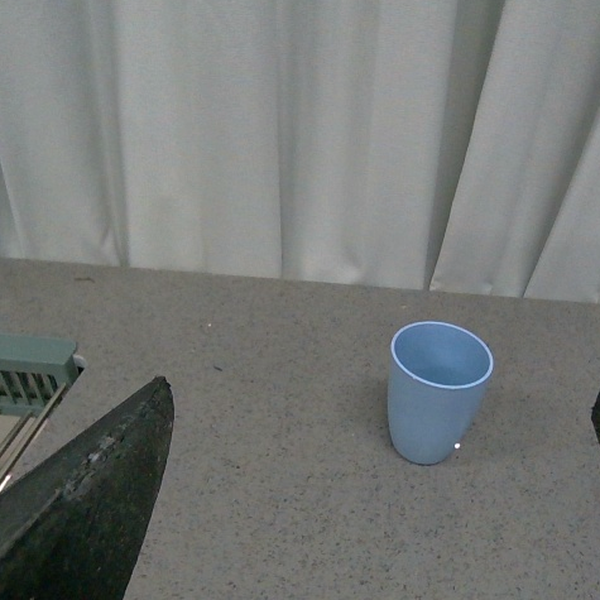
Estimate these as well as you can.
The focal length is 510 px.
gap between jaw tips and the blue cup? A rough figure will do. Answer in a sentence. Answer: It measures 35 centimeters.
